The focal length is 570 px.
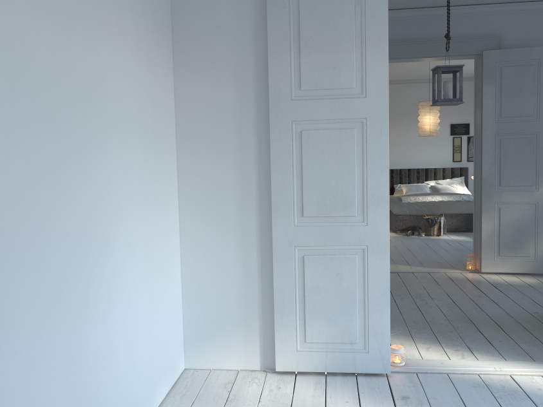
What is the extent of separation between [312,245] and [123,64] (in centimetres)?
145

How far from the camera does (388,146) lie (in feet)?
10.5

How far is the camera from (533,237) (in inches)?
237

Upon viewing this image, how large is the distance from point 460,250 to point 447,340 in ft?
13.2

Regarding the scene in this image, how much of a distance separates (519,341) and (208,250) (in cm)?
221

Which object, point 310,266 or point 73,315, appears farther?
point 310,266

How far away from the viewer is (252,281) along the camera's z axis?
3417 millimetres

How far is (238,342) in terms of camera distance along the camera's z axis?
3.45m

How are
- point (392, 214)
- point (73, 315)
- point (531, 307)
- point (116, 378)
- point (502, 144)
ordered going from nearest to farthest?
point (73, 315) → point (116, 378) → point (531, 307) → point (502, 144) → point (392, 214)

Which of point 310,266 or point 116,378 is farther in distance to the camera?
point 310,266

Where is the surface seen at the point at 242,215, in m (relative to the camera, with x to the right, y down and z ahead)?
(-0.17, 0.07, 3.39)

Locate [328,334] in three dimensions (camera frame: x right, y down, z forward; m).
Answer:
(0.33, 0.76, 3.32)

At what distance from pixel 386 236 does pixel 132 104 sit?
1568mm

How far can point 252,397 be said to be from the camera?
9.99 feet

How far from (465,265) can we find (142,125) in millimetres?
4967

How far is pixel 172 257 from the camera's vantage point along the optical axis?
329cm

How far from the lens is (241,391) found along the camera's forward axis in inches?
123

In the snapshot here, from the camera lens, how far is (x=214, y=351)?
347 cm

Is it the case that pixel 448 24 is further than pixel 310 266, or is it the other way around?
pixel 448 24

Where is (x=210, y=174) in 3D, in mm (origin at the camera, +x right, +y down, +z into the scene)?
(-361, -174, 3394)

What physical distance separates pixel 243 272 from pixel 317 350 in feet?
2.06

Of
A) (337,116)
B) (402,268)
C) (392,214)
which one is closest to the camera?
(337,116)

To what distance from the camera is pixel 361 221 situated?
326 centimetres
